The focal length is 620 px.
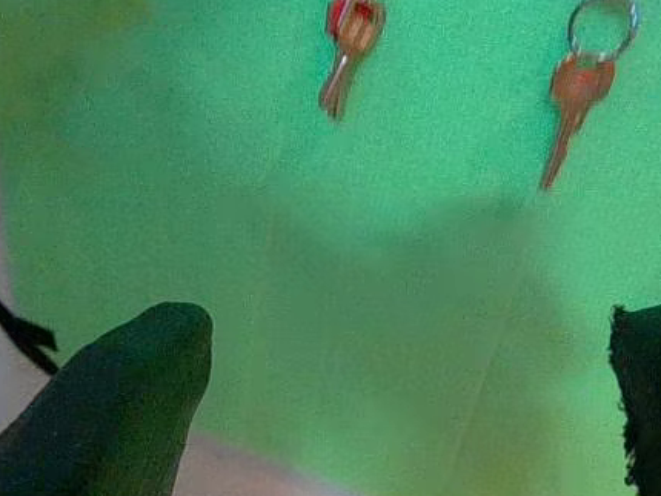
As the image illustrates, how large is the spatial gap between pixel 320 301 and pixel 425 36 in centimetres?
13.3

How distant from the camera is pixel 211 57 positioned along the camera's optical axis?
0.273 metres

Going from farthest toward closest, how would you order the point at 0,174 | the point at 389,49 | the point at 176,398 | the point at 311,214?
the point at 0,174
the point at 311,214
the point at 389,49
the point at 176,398

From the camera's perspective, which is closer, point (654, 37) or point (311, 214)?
point (654, 37)

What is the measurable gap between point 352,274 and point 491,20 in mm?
125

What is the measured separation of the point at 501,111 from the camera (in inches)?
9.32

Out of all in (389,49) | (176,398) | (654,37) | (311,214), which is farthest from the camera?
(311,214)

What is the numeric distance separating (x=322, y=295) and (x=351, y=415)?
7.2cm

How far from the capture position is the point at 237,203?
30.0 centimetres

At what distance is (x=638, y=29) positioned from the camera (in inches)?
8.21

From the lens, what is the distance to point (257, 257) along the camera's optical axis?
1.013 feet

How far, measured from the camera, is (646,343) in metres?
0.091

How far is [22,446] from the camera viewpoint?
66 millimetres

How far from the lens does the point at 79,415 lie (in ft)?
0.229

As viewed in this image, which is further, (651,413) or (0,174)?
(0,174)

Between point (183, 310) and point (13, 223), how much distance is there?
30.6 cm

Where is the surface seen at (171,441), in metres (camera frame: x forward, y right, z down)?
(0.086, -0.022, 0.026)

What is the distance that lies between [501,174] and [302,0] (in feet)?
0.342

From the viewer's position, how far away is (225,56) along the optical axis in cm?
27.0

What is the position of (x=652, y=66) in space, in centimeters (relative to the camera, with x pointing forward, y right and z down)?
(21.1, 11.1, -6.3)

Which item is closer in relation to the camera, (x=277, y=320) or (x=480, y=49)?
(x=480, y=49)

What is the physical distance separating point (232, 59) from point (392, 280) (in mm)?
119

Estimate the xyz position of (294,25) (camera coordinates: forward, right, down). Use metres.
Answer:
(0.254, -0.014, -0.089)
